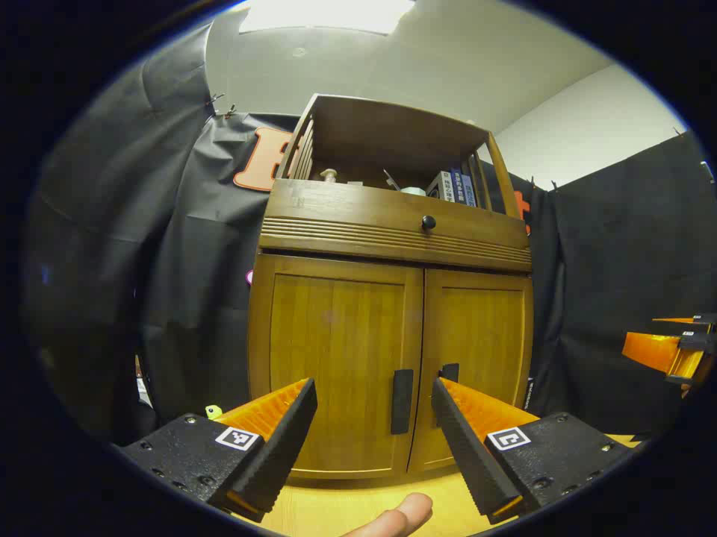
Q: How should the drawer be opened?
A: Grip the round knob and pull gently.
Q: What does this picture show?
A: A wide-angle view past two black and orange gripper fingers shows a wooden piece of furniture with double doors, a drawer and an open top, with black sheeting hung around it.
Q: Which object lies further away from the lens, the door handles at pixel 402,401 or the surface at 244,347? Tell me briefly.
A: The surface at 244,347, it's more distant.
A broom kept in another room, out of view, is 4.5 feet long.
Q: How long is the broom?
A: 4.5 feet
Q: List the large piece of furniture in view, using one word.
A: Cabinet
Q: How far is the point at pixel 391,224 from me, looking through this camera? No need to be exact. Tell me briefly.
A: Estimated at 0.38 meters.
